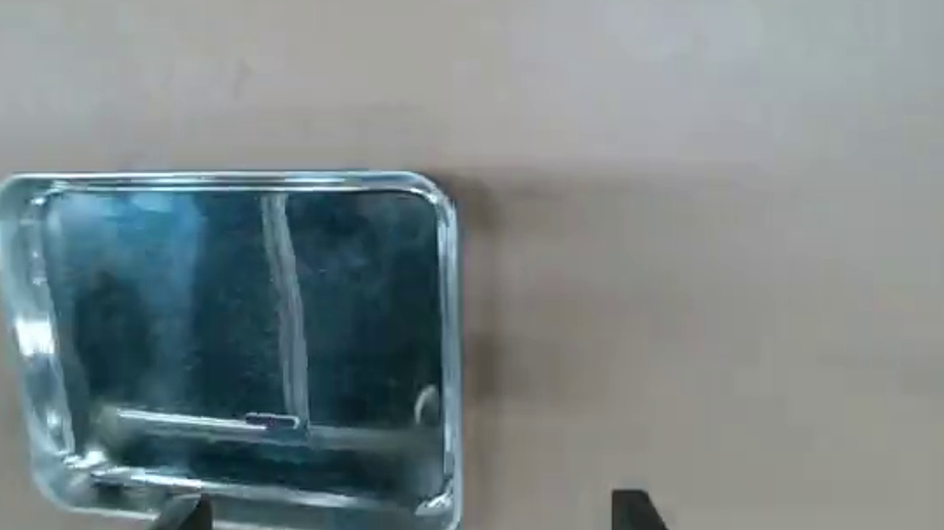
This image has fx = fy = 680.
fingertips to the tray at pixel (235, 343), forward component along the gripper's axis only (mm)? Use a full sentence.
In the pointing direction, the distance still to close between the jaws and the tray at pixel (235, 343) is 228 mm.
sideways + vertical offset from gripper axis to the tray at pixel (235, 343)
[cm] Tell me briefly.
Move the gripper 11.8 cm left and 2.1 cm down.
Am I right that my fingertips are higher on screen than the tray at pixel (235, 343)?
No.
